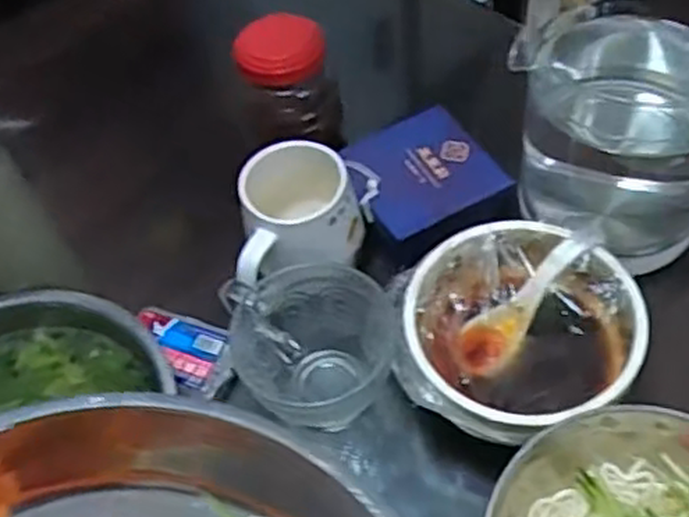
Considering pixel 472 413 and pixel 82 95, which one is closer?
pixel 472 413

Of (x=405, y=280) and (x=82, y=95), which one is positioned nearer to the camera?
(x=405, y=280)

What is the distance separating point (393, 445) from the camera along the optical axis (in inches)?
23.13

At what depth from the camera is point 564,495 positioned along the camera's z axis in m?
0.478

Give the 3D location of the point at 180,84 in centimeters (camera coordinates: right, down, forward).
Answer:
(-25.8, -27.4, 127.1)

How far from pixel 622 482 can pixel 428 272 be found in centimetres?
18.1

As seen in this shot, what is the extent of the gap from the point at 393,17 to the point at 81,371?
1489mm

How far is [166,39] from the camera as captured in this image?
1.224 metres

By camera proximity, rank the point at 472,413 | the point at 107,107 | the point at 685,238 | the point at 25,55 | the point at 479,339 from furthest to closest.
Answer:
the point at 107,107 → the point at 25,55 → the point at 685,238 → the point at 479,339 → the point at 472,413

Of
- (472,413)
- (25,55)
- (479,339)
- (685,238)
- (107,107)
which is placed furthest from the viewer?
(107,107)

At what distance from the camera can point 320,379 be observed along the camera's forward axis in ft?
1.880

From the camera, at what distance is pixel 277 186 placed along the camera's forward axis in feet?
1.993

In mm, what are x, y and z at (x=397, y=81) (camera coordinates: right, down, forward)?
(132, -439, 1977)

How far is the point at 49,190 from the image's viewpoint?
3.865 ft

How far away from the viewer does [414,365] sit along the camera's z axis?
50.3 centimetres

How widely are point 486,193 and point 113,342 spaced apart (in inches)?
11.87

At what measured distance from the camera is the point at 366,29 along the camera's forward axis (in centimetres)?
168.2

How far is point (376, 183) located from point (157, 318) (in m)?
0.200

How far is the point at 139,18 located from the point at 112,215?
1.006ft

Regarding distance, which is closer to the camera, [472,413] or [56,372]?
[472,413]

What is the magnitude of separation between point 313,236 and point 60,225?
0.743 meters

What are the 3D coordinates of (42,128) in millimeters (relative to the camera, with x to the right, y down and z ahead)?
(-420, -180, 1130)

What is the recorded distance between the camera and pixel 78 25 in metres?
1.116
